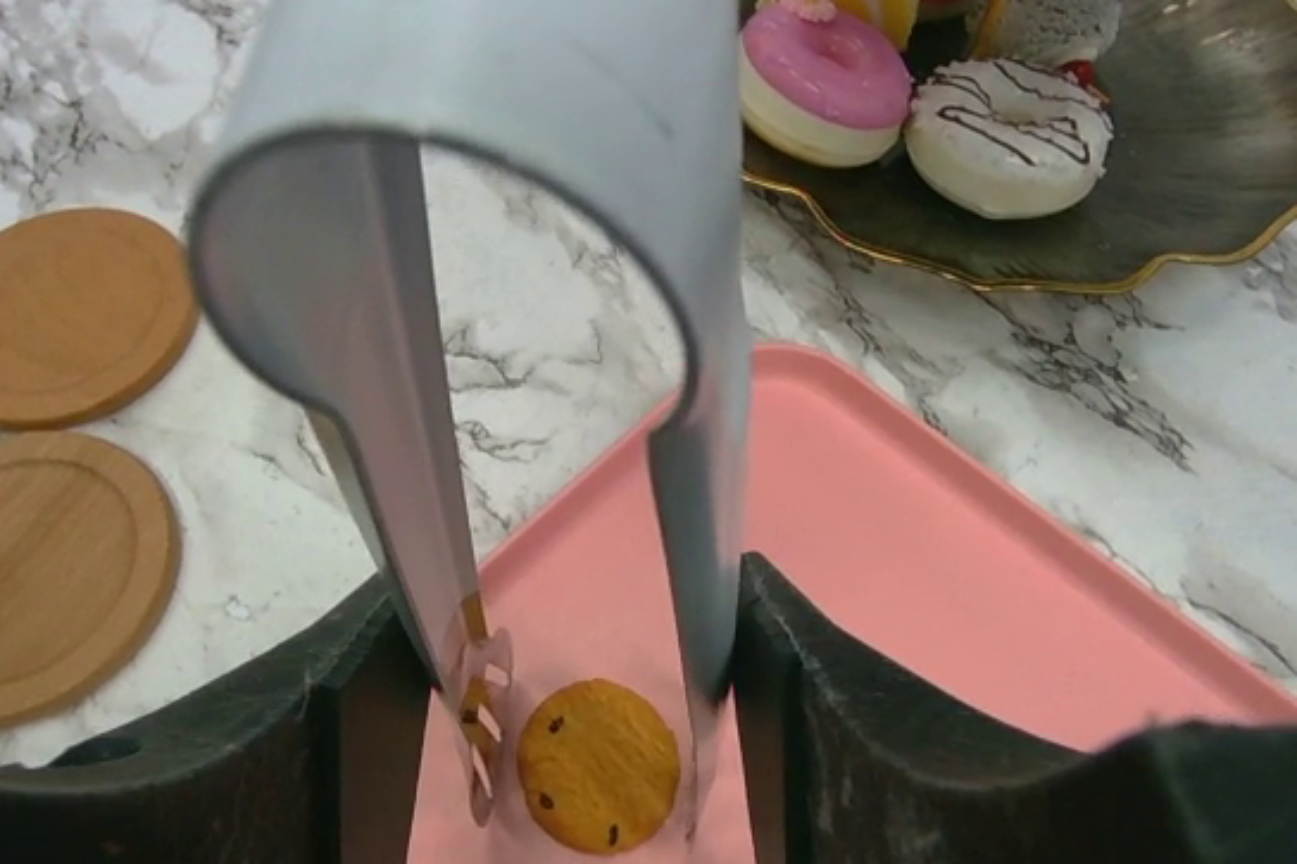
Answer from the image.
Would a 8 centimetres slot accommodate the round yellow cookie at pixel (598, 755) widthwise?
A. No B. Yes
B. Yes
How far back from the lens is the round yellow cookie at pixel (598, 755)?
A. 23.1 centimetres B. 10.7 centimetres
A. 23.1 centimetres
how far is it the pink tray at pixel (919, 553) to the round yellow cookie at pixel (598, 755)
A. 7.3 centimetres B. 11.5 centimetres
B. 11.5 centimetres
